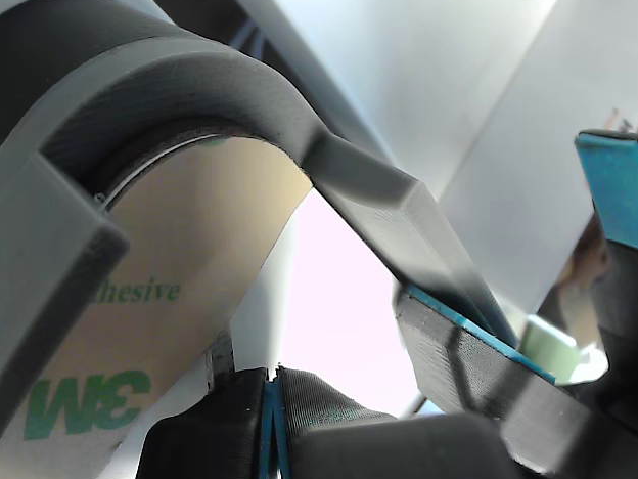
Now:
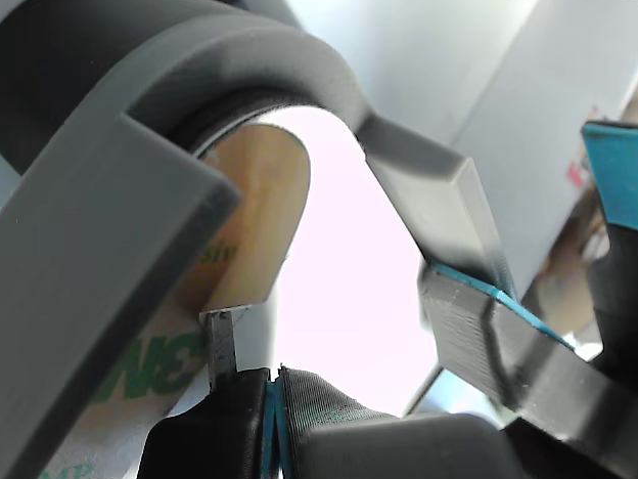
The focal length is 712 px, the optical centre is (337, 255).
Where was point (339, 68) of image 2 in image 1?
[280, 89]
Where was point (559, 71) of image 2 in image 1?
[580, 72]
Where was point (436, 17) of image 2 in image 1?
[447, 18]
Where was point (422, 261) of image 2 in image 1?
[396, 283]
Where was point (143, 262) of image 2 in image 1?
[35, 308]
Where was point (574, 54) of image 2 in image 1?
[594, 55]
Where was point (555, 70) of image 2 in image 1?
[575, 71]
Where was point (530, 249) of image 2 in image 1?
[546, 256]
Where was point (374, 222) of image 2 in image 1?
[331, 247]
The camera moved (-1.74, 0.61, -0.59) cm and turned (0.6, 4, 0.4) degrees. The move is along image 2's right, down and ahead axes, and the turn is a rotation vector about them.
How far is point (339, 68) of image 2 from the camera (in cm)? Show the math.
In image 1: (280, 89)
Lens distortion: too large to triangulate
Estimated depth ≈ 11.6 cm
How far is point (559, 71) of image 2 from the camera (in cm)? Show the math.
In image 1: (580, 72)
Lens distortion: too large to triangulate
Estimated depth ≈ 34.6 cm
